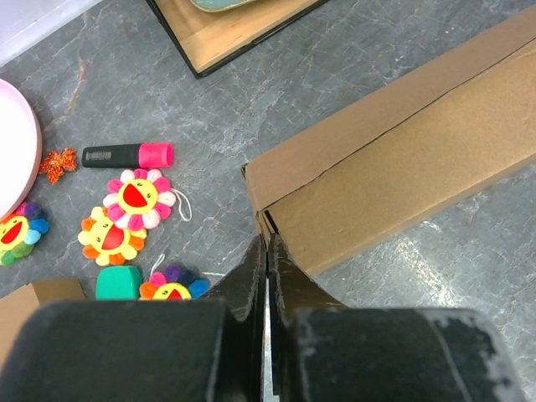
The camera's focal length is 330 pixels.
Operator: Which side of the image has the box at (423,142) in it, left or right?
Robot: right
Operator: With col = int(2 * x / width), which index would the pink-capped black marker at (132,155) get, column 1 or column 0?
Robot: column 0
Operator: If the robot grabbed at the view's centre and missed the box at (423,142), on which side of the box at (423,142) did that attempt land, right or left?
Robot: left
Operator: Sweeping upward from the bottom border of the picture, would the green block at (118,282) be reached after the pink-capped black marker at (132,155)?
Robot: no
